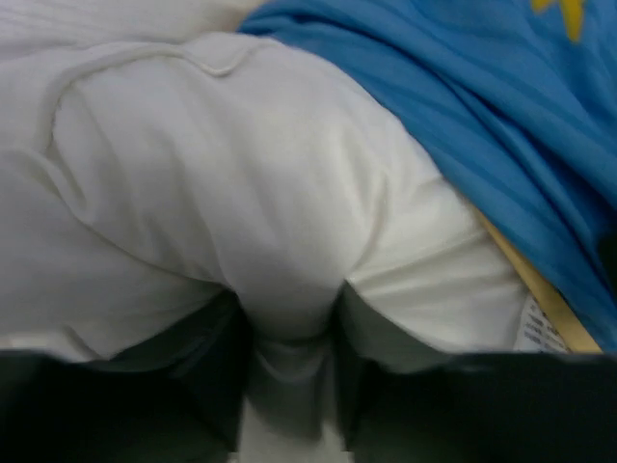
What's the camera depth reading for the surface at 347,192? Answer in a sentence.
From the look of it, the surface at 347,192 is 11.6 cm from the camera.
Out of the surface at 197,52 and the surface at 501,297, which one is the farther away? Answer in a sentence.
Of the surface at 197,52 and the surface at 501,297, the more remote from the camera is the surface at 501,297.
The surface at 47,323 — depth? Answer in a sentence.
Seen from the camera, the surface at 47,323 lies at a depth of 10.7 cm.
Estimate how far the surface at 386,201 lies from the surface at 47,323 in the physical scene. Answer in a sentence.
A straight line from the surface at 47,323 to the surface at 386,201 would be 10.8 cm long.
I need the actual distance from the surface at 386,185 to the surface at 301,364, not the on-screen one. Answer in a sentence.
Measured in 3D, the distance from the surface at 386,185 to the surface at 301,364 is 6.3 cm.
Give me the direct distance from the surface at 197,52 to the surface at 347,192. Answer in a sentence.
The distance from the surface at 197,52 to the surface at 347,192 is 6.5 cm.
Camera distance of the surface at 386,185? Answer in a sentence.
From the look of it, the surface at 386,185 is 12.4 cm from the camera.
